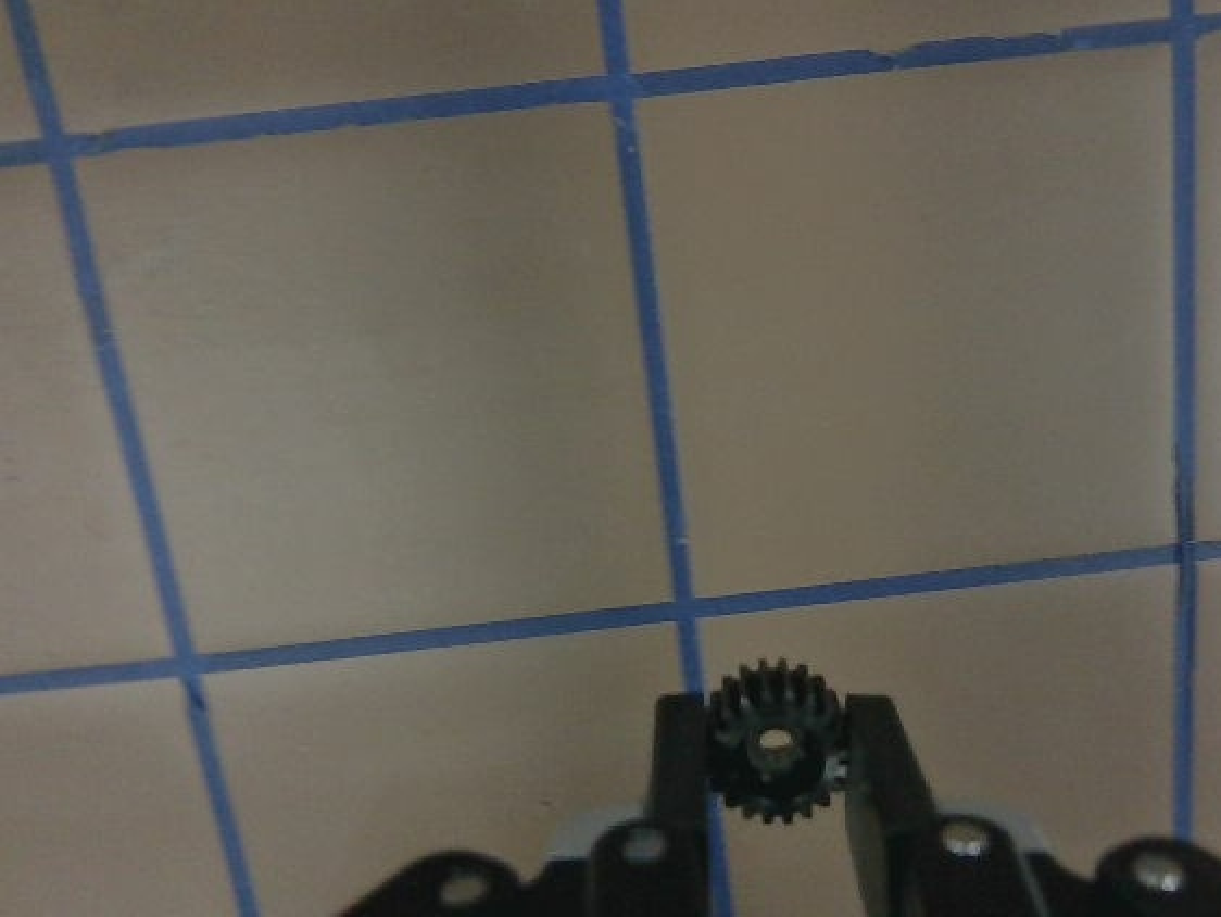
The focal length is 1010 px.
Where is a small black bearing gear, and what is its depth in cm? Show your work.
Position in the image: (774, 715)
Opposite edges: (776, 663), (776, 818)
Size in pixels = 818 - 663 = 155 px
Physical size ≈ 2.2 cm
Depth = focal length · physical size / size in pixels = 1010 · 2.2 / 155 = 14.3 cm
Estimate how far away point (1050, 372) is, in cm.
46.1
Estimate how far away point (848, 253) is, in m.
0.45
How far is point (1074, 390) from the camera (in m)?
0.46
